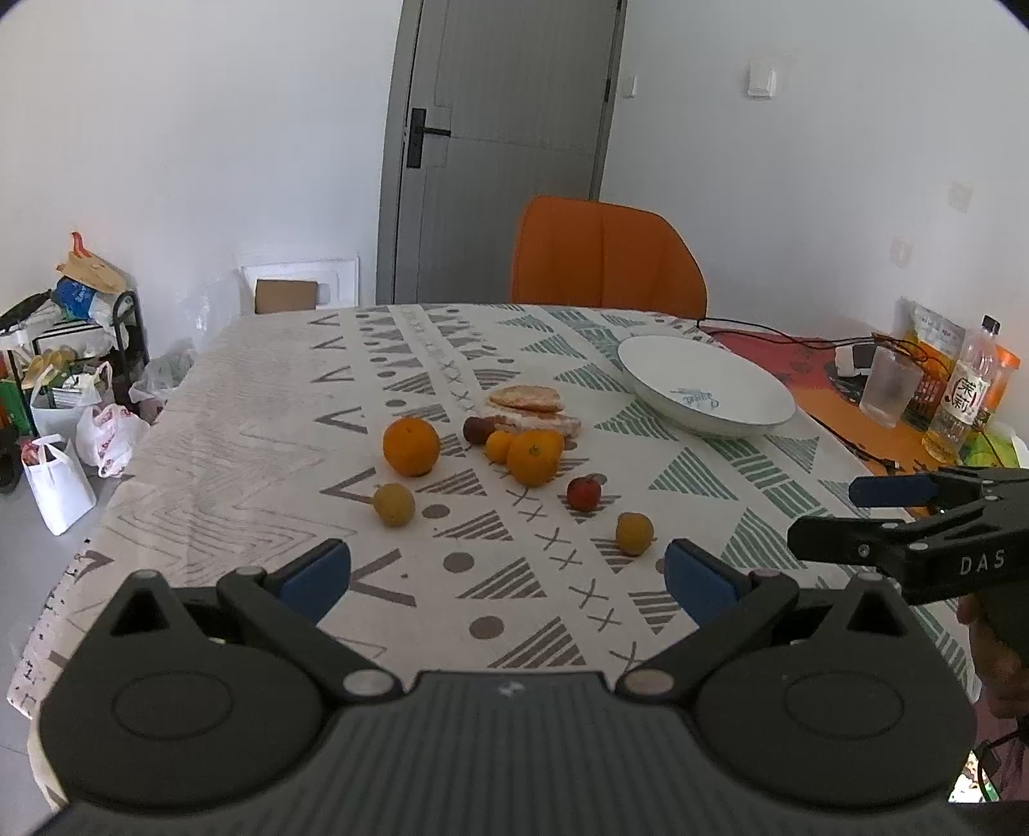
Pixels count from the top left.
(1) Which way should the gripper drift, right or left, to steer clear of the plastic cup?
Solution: left
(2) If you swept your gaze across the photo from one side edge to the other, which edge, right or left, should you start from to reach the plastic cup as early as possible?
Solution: right
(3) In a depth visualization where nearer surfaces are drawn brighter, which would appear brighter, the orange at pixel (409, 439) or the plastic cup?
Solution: the orange
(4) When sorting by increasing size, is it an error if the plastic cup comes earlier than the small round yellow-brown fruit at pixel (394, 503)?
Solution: yes
